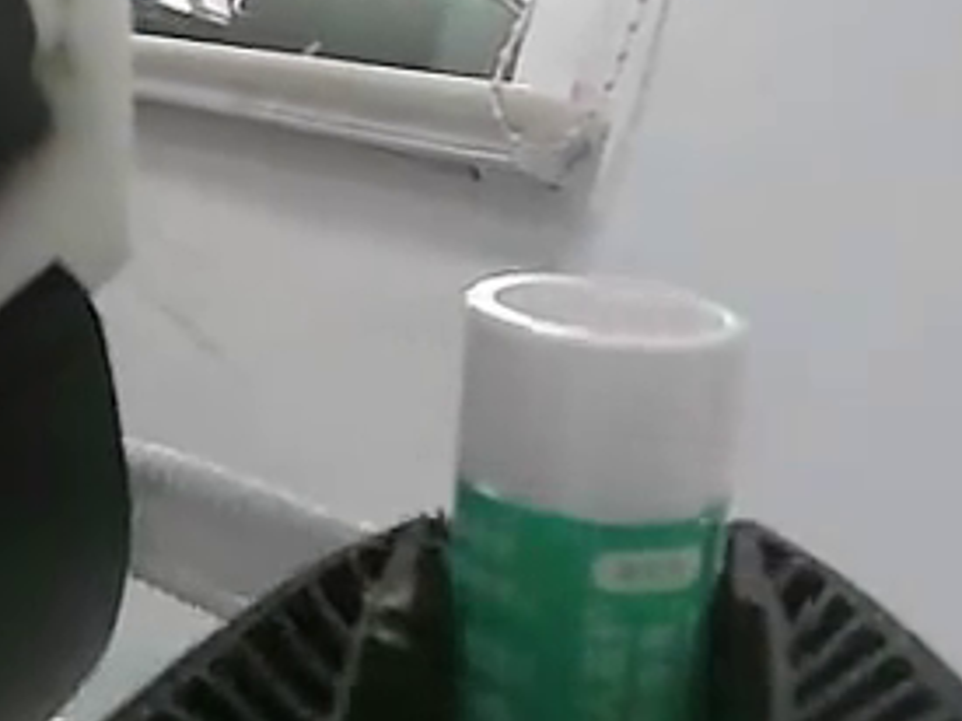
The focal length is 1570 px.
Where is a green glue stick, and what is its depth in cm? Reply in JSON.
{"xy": [599, 379], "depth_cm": 10.9}
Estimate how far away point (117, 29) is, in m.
0.09
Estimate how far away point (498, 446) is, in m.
0.11
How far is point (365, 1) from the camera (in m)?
0.79
